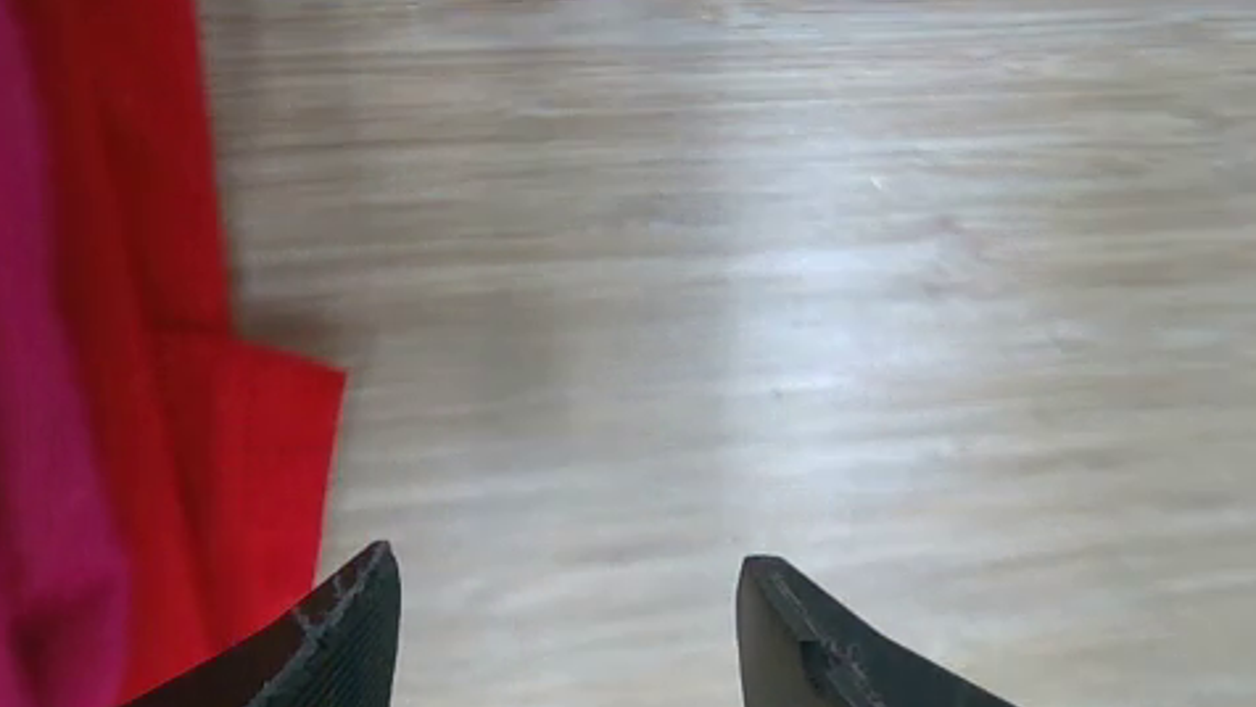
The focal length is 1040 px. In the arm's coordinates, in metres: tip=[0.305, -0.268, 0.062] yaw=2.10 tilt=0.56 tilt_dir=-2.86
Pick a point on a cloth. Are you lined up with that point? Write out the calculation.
Cloth: at (217, 426)
Going straight down, the gripper lands at: (535, 457)
Offset right in the picture: about -0.054 m
Offset up in the picture: about 0.014 m
Picture right, in the arm's axes = (cos(yaw), sin(yaw)) = (cos(2.10), sin(2.10)) = (-0.505, 0.863)
Picture up, in the arm's axes = (-sin(yaw), cos(yaw)) = (-0.863, -0.505)
Move = offset right * picture right + offset up * picture up = -0.054 * (-0.505, 0.863) + 0.014 * (-0.863, -0.505) = (0.015, -0.054) m
Target = tip + move = (0.305, -0.268) + (0.015, -0.054) = (0.320, -0.322) m
Length of the move = sqrt(0.015^2 + (-0.054)^2) = 0.056 m
Lined up (within 0.02 m)? 0.056 >= 0.02, so no
